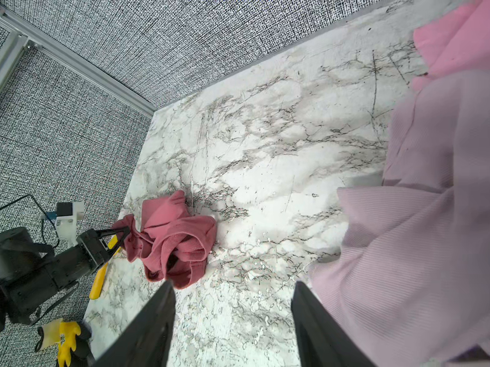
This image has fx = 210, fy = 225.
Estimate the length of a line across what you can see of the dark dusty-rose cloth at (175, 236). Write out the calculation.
Real span ≈ 14.0 cm
Edge pixels: (142, 262), (204, 216)
Span in the image = √((204 - 142)² + (262 - 216)²) = 77 px
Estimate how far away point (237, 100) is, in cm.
47.0
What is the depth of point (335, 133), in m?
0.29
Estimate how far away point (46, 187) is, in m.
0.62
